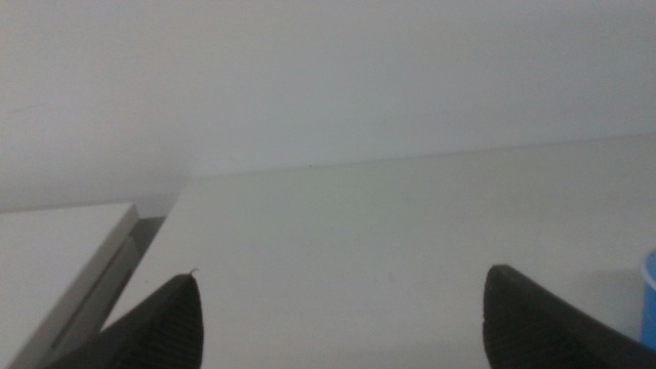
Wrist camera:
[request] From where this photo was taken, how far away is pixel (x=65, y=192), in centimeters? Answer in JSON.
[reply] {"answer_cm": 67.5}
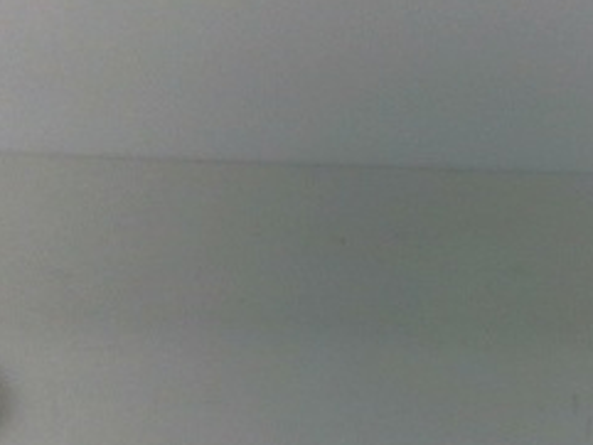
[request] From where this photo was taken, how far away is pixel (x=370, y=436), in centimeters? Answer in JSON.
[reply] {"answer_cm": 41.0}
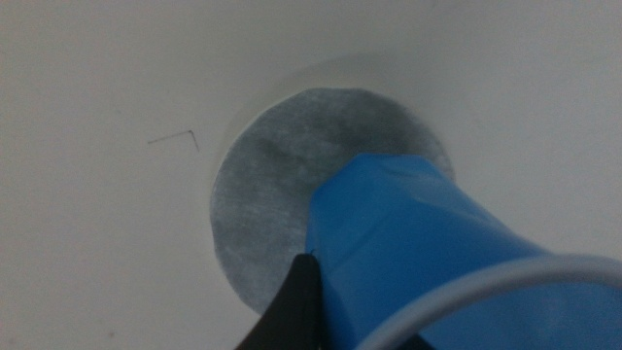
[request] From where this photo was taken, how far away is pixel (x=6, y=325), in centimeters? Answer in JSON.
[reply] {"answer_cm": 15.1}
